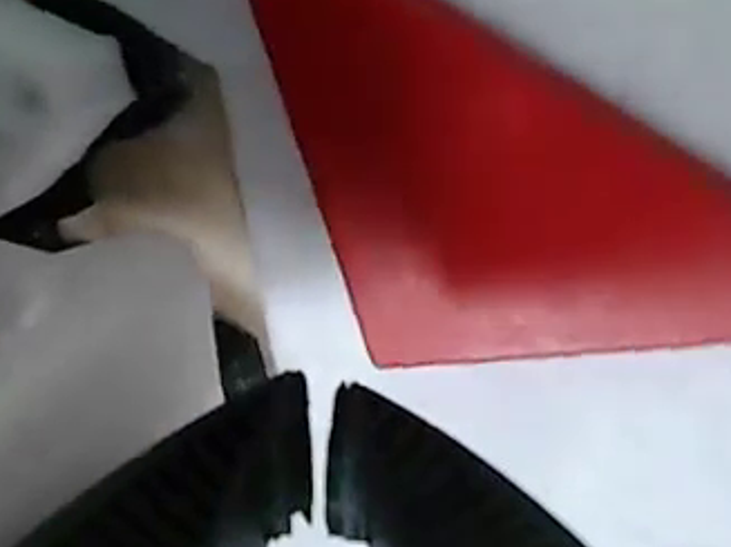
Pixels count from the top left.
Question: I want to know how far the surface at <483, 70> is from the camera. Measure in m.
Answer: 0.127 m

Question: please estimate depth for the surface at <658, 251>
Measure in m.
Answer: 0.130 m

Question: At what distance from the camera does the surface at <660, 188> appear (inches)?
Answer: 5.0 in

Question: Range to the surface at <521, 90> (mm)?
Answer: 127 mm

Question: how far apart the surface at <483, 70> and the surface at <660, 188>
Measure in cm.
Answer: 2.7 cm

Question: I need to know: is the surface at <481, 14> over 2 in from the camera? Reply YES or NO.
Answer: YES

